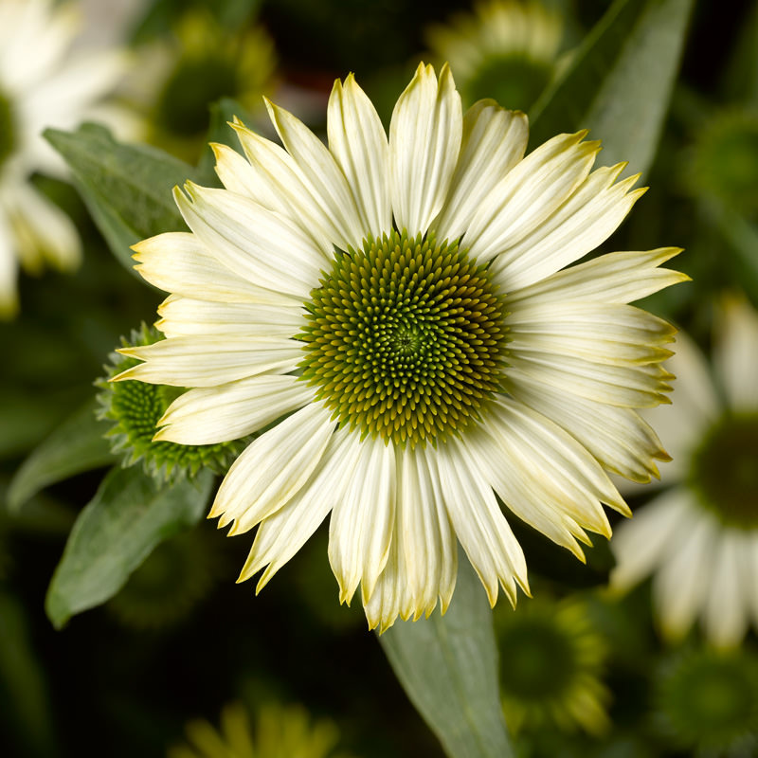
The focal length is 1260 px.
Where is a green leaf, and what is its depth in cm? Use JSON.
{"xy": [120, 536], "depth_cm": 21.3}
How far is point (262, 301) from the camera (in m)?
0.199
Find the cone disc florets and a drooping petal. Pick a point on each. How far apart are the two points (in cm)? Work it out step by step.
Cone disc florets: pixel (406, 339), depth: about 21.0 cm
Drooping petal: pixel (210, 360), depth: about 19.3 cm
Offset across the image: about 3.1 cm
Depth offset = 21.0 - 19.3 = 1.7 cm
Straight-line distance = sqrt(offset across the image^2 + depth offset^2) = sqrt(3.1^2 + 1.7^2) = 3.5 cm
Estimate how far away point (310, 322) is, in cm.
21.1
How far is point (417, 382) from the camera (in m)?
0.212
